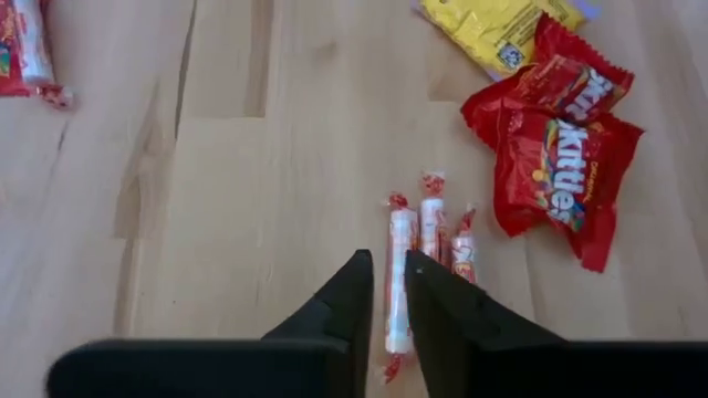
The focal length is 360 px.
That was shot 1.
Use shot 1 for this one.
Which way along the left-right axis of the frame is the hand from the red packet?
left

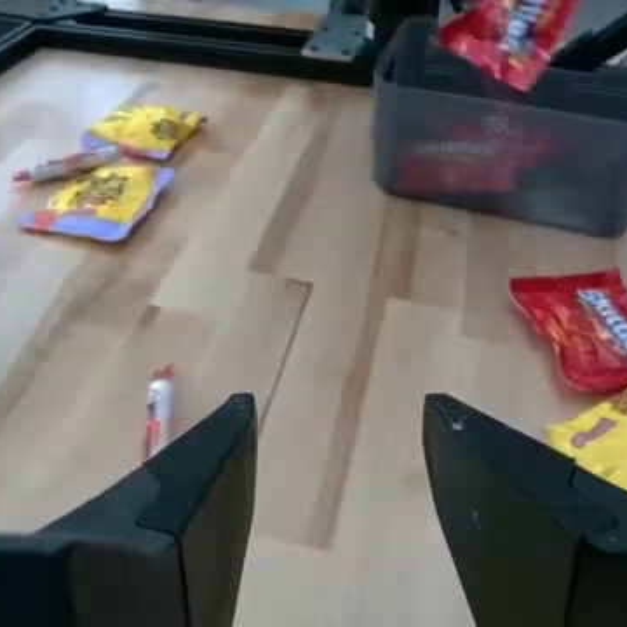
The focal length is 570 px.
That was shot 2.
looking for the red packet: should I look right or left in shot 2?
right

